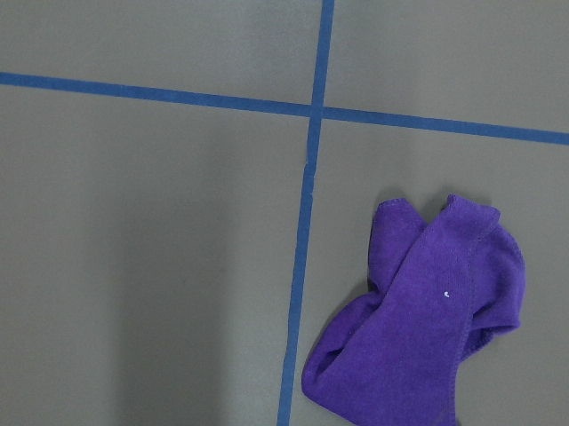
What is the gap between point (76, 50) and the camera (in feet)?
1.093

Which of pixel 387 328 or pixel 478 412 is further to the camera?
pixel 478 412

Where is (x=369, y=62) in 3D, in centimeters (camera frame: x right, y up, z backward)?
(6.9, 12.3, -33.9)

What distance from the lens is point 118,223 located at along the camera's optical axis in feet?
1.097

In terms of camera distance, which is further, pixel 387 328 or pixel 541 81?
pixel 541 81

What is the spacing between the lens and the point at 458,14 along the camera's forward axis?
34.1cm

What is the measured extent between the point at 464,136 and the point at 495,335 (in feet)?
0.562

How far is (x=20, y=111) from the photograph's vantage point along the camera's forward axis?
33.2 centimetres

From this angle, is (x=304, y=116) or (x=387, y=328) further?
(x=304, y=116)

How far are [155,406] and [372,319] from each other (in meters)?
0.192

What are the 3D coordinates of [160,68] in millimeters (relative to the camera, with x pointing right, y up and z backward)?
(-102, 117, -335)

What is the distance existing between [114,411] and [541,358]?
36.0 cm

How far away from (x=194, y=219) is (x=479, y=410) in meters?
0.290

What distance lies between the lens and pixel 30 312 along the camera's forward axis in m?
0.333

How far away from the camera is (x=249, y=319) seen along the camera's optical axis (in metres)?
0.339

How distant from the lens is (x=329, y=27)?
0.338 meters

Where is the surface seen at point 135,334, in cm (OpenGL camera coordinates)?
(-12.2, -10.0, -33.5)

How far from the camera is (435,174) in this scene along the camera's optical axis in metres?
0.343

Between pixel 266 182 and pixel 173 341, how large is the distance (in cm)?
15.1

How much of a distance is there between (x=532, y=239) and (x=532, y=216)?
0.020 meters

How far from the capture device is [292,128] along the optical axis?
1.109 ft
